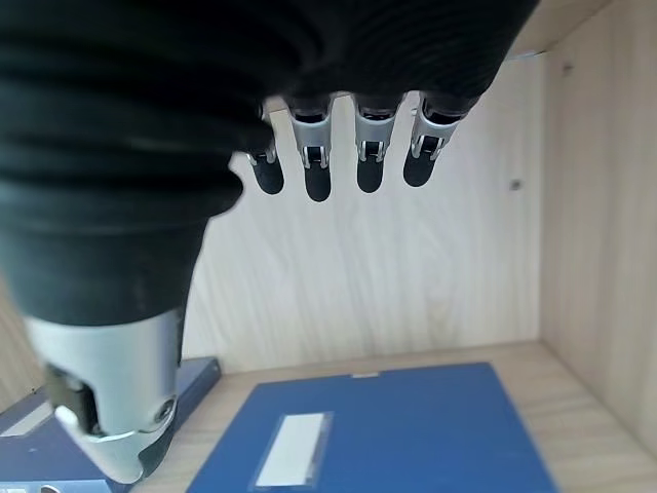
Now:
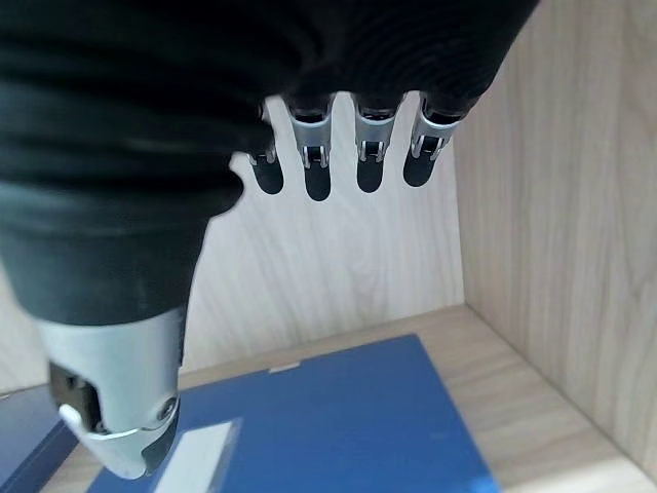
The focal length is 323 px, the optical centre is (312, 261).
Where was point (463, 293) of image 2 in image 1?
[538, 328]
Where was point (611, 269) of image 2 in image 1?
out of view
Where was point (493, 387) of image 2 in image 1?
[565, 422]
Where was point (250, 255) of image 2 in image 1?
[339, 272]
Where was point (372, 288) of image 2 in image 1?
[447, 313]
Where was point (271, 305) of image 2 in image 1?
[351, 318]
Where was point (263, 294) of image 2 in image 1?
[345, 307]
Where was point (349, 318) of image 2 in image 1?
[422, 339]
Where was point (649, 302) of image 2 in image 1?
out of view
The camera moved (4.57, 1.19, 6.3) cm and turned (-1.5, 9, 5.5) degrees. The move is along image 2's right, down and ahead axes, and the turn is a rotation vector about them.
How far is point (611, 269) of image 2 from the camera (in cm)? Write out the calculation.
In image 1: out of view, so can't triangulate
Depth by eye ≈ 21.6 cm
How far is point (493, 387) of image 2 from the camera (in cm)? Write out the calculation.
In image 1: (565, 422)
Lens distortion: small
Corrected for the turn = (565, 422) rotated by (1.5, -9, -5.5) degrees = (501, 376)
Shift in y = 376 - 387 = -11 px
Pixels from centre = 376 - 261 = 115 px
Depth = (focal length · move down - pixels from centre · move ahead) / shift = (323 · 1.19 - 115 · 6.3) / (-11) = (384.37 - 724.5) / (-11) = -340.13 / (-11) = 30.9 cm
